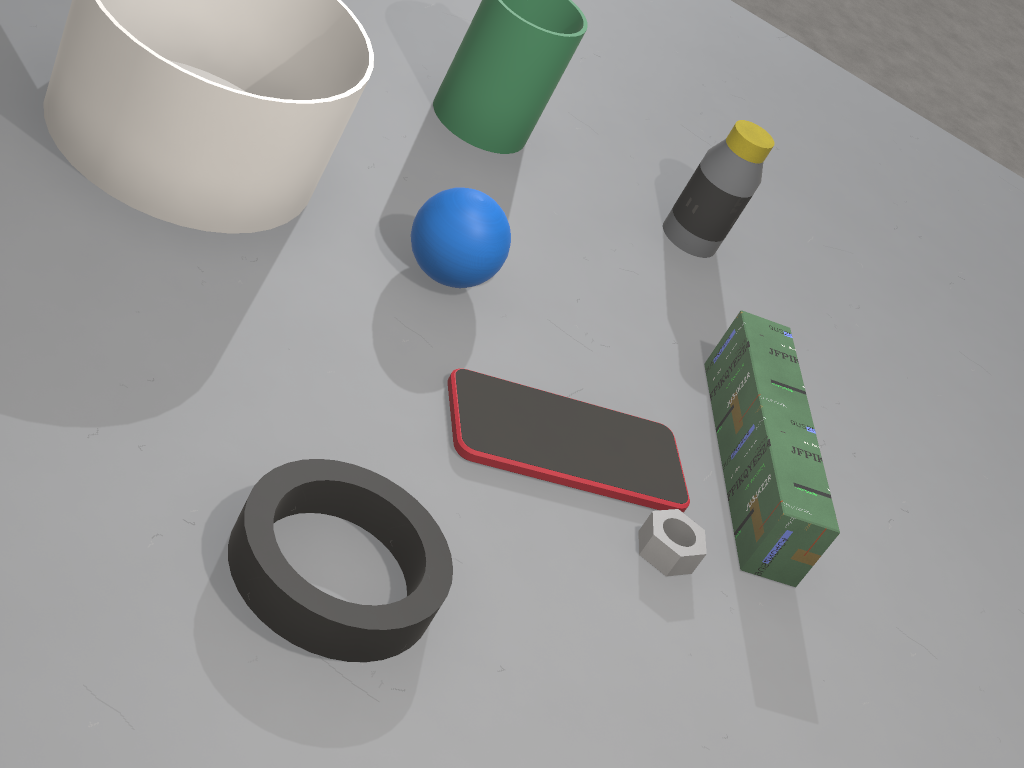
(1) At what distance from the camera does the phone at (565, 441) appear (millimetres)? No need to be exact. Just the number.
Solution: 934
(2) Distance of point (746, 383) relative to the ball at (460, 237) (millimetres)? No need to be exact. Just the number.
Solution: 192
(3) Estimate how far from the lens the ball at (460, 237) is. Report lengths in millimetres. No need to be exact. Just the number.
Solution: 968
(4) I want the one farther from the camera, the nut at (672, 542) or point (747, 173).
Solution: point (747, 173)
(5) depth from camera for point (490, 429)
Report lengths in millimetres. No need to be exact. Just the number.
Solution: 914
(6) Depth estimate for point (495, 145), please. Report lengths in millimetres. No need to be exact. Just the number.
Solution: 1144
